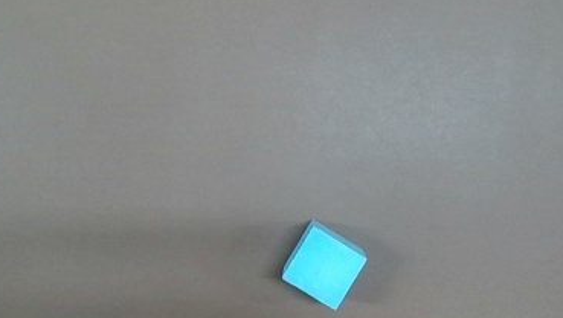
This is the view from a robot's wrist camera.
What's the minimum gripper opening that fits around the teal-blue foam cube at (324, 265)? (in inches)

About 2.5 inches

